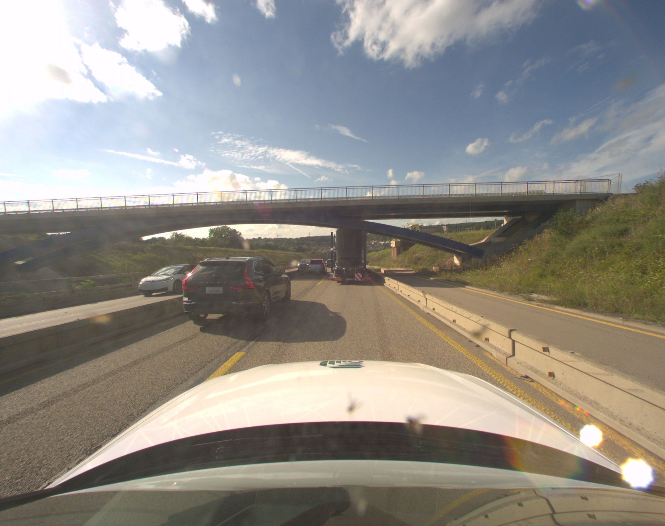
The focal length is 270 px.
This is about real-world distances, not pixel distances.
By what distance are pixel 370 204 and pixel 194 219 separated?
1899cm

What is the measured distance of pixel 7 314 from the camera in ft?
31.9

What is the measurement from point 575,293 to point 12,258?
49.0 m

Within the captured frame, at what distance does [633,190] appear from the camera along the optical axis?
13893 mm

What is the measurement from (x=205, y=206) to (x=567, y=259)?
3115 cm

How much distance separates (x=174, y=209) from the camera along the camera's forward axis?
87.7ft

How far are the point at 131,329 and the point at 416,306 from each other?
745 cm

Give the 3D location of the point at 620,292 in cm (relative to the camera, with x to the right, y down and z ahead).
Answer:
(723, 72, 657)

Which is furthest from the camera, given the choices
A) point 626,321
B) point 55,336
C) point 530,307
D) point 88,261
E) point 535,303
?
point 88,261

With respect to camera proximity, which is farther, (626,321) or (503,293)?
(503,293)

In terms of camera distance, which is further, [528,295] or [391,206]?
[391,206]

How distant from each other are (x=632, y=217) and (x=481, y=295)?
8.54 m

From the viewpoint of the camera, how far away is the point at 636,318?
5682 mm

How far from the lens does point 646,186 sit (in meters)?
13.1

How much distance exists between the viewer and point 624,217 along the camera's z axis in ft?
40.3

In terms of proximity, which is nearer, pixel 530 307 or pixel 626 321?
pixel 626 321

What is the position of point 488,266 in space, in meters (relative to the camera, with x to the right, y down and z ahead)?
(11.48, 0.21, 19.41)

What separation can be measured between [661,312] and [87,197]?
3884 cm

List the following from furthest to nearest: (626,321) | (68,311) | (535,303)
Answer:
1. (68,311)
2. (535,303)
3. (626,321)

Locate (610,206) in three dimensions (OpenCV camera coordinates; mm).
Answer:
(14963, -2978, 14062)

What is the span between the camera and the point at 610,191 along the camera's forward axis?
2456 cm

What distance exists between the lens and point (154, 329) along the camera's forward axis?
546 cm

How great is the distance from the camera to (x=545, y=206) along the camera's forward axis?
89.8 ft
